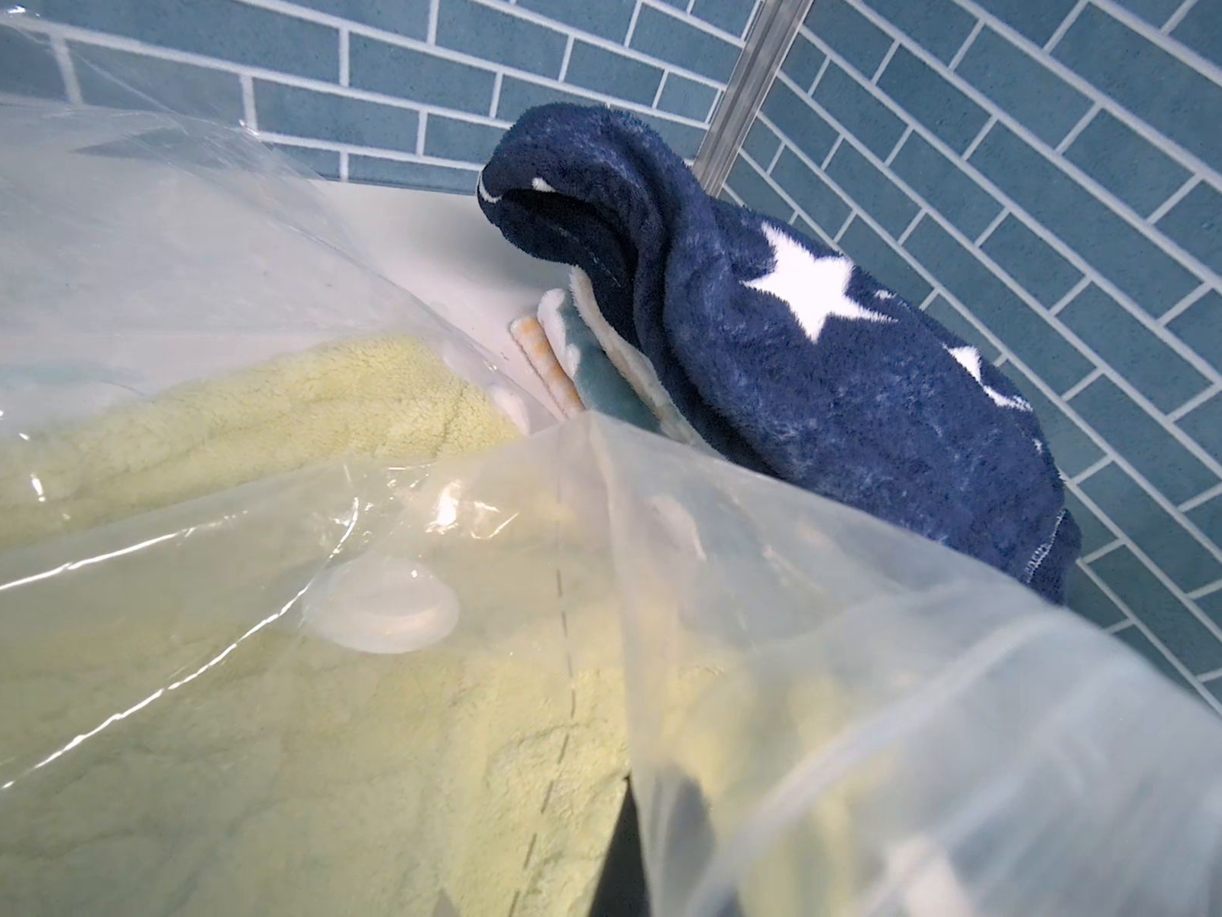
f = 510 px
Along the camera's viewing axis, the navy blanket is 25 centimeters out.
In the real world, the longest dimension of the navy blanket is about 39 centimeters.
